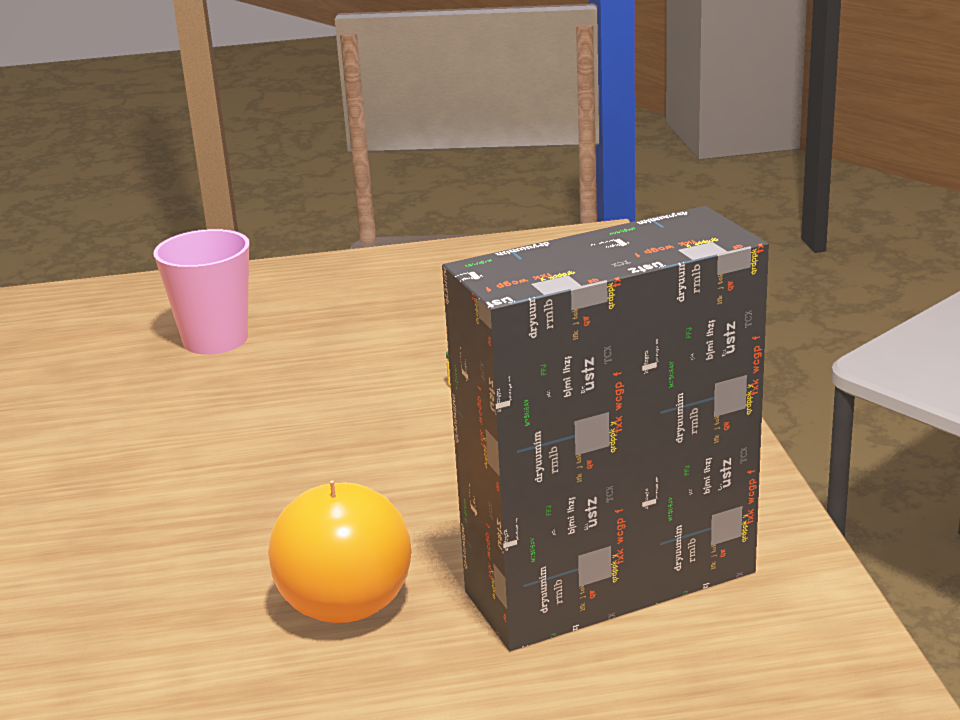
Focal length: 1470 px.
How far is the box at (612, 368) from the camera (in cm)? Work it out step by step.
Real span ~ 22.4 cm
Opposite edges: (603, 228), (630, 612)
Apparent span = sqrt((630 - 603)**2 + (612 - 228)**2) = 385 px
Depth = focal length * real span / apparent span = 1470 * 22.4 / 385 = 85.5 cm
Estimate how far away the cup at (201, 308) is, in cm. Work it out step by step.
Real span ~ 10.3 cm
Opposite edges: (201, 230), (201, 353)
Apparent span = 353 - 230 = 123 px
Depth = focal length * real span / apparent span = 1470 * 10.3 / 123 = 123.1 cm
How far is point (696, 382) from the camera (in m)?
0.803
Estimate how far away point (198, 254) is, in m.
1.205
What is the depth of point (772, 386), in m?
2.946
